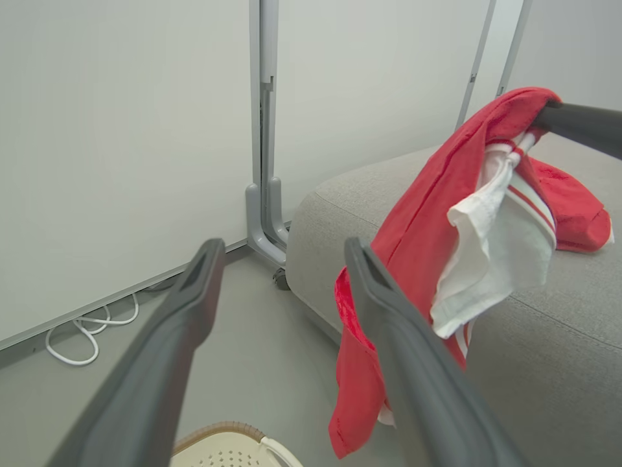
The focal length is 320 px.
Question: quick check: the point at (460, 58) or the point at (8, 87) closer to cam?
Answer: the point at (8, 87)

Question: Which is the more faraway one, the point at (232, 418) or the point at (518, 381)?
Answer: the point at (232, 418)

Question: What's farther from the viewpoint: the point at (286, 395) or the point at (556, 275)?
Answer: the point at (286, 395)

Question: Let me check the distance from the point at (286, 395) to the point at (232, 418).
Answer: 104mm

